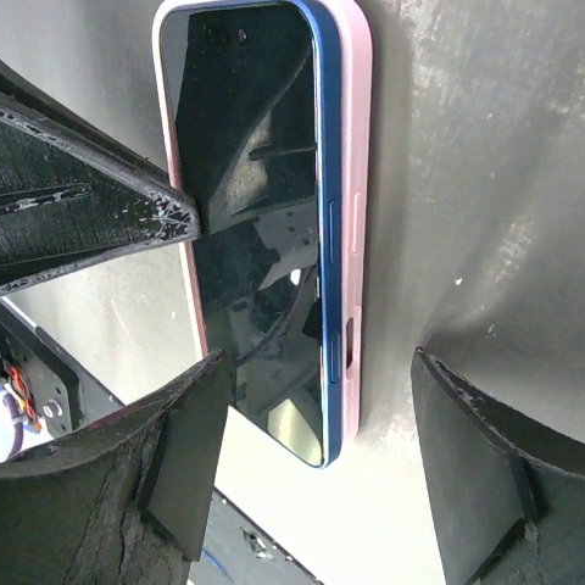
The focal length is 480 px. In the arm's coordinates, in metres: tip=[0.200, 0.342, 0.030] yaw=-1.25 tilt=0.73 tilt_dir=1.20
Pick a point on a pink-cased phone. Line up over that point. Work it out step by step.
Pink-cased phone: pixel (351, 18)
Spot straight below the gripper: (327, 357)
Offset right in the picture ≈ 0.005 m
Offset up in the picture ≈ 0.093 m
Picture right, in the arm's axes = (cos(yaw), sin(yaw)) = (cos(-1.25), sin(-1.25)) = (0.315, -0.949)
Picture up, in the arm's axes = (-sin(yaw), cos(yaw)) = (0.949, 0.315)
Move = offset right × picture right + offset up × picture up = 0.005 × (0.315, -0.949) + 0.093 × (0.949, 0.315) = (0.090, 0.025) m
Goal = tip + move = (0.200, 0.342) + (0.090, 0.025) = (0.290, 0.367) m
Distance to move = √(0.090² + 0.025²) = 0.093 m
Lined up before the move (within 0.02 m)? 0.093 ≥ 0.02, so no
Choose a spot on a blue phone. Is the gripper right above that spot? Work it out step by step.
Blue phone: pixel (251, 70)
Spot straight below the gripper: (327, 357)
Offset right in the picture ≈ -0.023 m
Offset up in the picture ≈ 0.082 m
Picture right, in the arm's axes = (cos(yaw), sin(yaw)) = (cos(-1.25), sin(-1.25)) = (0.315, -0.949)
Picture up, in the arm's axes = (-sin(yaw), cos(yaw)) = (0.949, 0.315)
Move = offset right × picture right + offset up × picture up = -0.023 × (0.315, -0.949) + 0.082 × (0.949, 0.315) = (0.071, 0.048) m
Goal = tip + move = (0.200, 0.342) + (0.071, 0.048) = (0.271, 0.390) m
Distance to move = √(0.071² + 0.048²) = 0.086 m
Lined up (within 0.02 m)? 0.086 ≥ 0.02, so no
